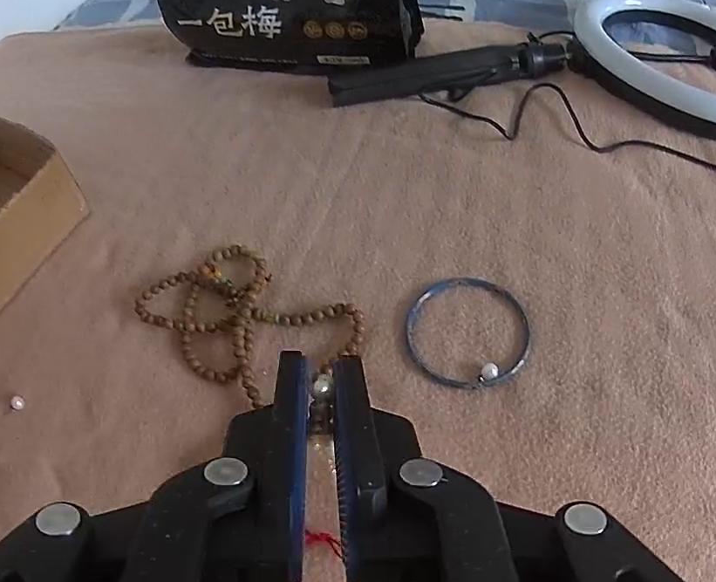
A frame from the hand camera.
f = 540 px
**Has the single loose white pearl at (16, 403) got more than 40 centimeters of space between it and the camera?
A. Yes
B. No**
B.

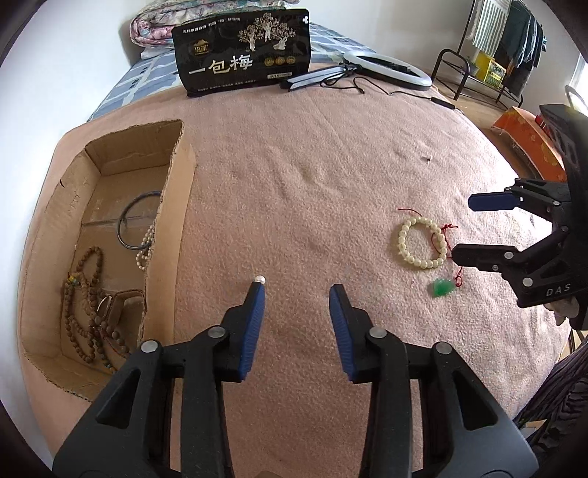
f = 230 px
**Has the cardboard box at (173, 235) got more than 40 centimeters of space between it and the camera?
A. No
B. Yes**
A.

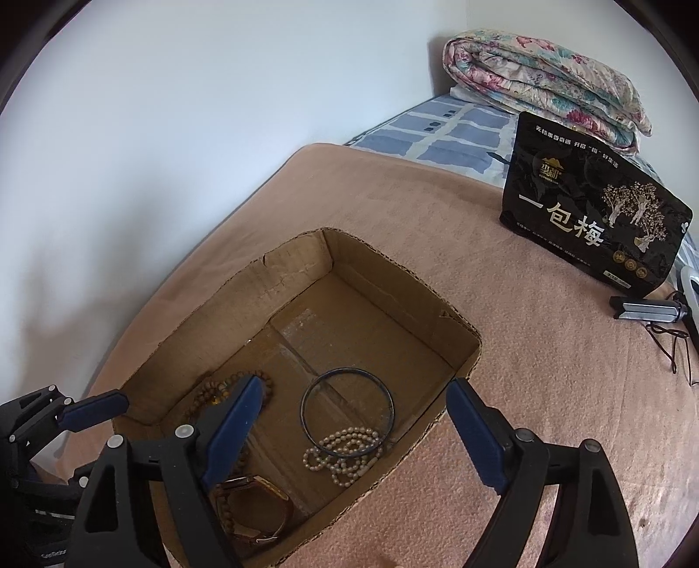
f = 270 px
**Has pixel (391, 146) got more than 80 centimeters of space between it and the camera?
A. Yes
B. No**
B.

